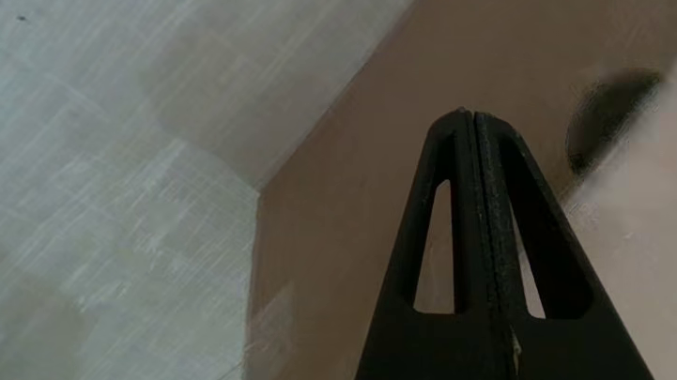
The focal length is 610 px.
(1) Taking depth into account, what's the distance between the surface at (x=127, y=313) and the surface at (x=190, y=341) in cm? Just the number.
Solution: 3.8
(2) I'd like the distance from the camera to the surface at (x=61, y=32). I need it in cm. Just the number.
Solution: 25.0
(3) Distance of the surface at (x=213, y=140) from the lens in cm? Just the number.
Solution: 28.3
(4) Between the surface at (x=203, y=112) and the surface at (x=127, y=313), what's closest to the camera?
Solution: surface at (x=203, y=112)
(5) what is the distance from camera to the surface at (x=137, y=357) minus the distance to the surface at (x=67, y=247)
I need it in cm. Just the number.
Solution: 5.0
(6) Would you say the surface at (x=190, y=341) sits under 20 cm away from the camera?
Solution: no
(7) distance from the surface at (x=67, y=247) to the surface at (x=213, y=140) in cm? Just the number.
Solution: 9.5
